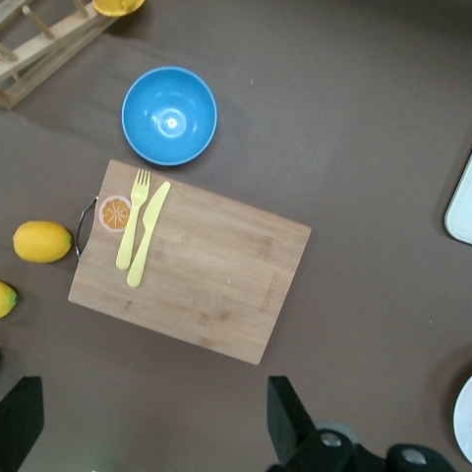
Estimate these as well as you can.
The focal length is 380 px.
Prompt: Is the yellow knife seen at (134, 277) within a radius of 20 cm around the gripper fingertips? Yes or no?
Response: No.

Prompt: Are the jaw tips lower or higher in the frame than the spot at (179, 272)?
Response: Lower.

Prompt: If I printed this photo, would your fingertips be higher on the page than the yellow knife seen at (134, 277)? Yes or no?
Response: No.

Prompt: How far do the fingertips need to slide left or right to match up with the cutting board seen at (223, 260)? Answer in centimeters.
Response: 7.8 cm to the right.

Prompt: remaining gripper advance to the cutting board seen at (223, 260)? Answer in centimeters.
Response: Around 43.5 cm.

